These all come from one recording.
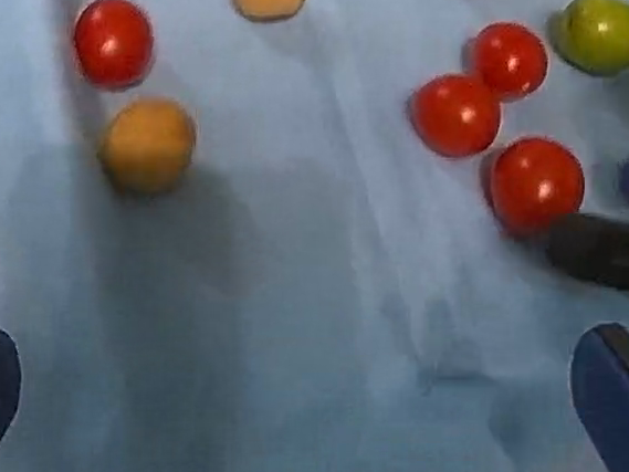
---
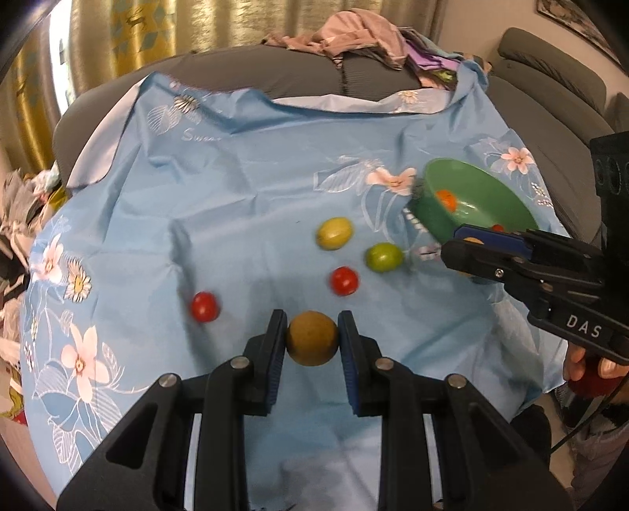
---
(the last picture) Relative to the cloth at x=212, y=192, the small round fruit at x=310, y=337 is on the right in the image.
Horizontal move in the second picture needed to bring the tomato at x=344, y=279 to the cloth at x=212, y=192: left.
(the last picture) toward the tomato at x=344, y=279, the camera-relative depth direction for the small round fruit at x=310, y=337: farther
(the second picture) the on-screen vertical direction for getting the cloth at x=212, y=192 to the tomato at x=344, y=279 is down
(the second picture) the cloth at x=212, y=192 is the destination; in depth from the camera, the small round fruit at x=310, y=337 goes farther
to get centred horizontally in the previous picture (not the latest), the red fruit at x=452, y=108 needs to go left.
